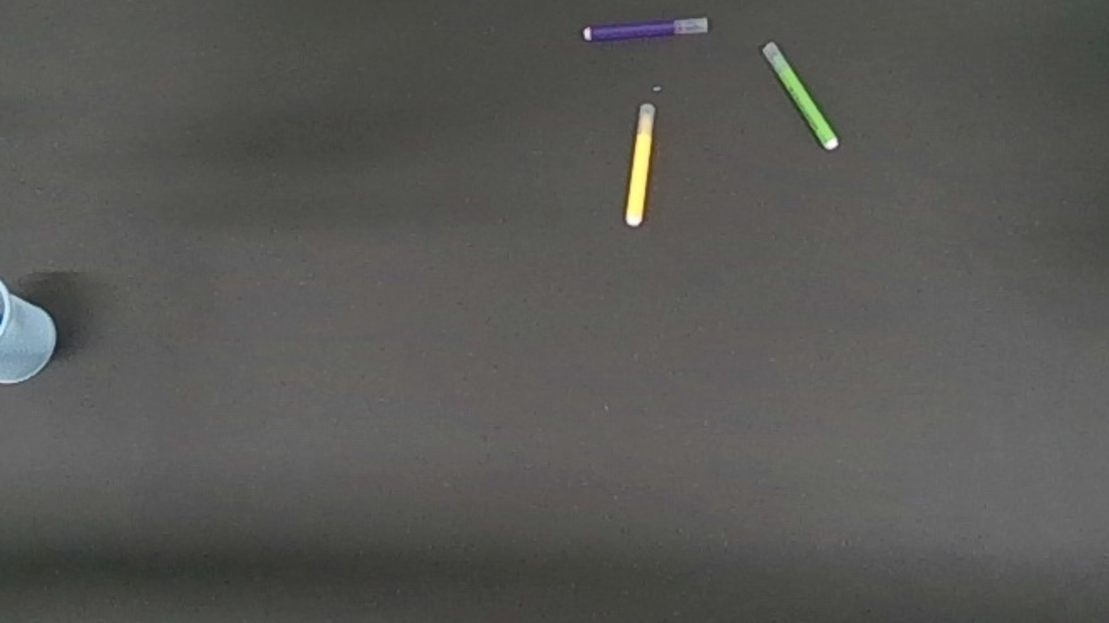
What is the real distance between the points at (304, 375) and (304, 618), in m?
0.222
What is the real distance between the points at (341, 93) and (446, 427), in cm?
37.6
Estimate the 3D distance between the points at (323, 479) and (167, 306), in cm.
23.8
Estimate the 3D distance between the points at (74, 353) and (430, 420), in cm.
35.9
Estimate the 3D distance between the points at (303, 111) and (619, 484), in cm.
50.9
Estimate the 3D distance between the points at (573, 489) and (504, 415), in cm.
9.5
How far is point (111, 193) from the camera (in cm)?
114.0
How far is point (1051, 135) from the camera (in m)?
1.114
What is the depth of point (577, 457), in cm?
102.8
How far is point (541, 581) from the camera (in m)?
0.990
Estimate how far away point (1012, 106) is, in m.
1.128
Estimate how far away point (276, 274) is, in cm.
110.3
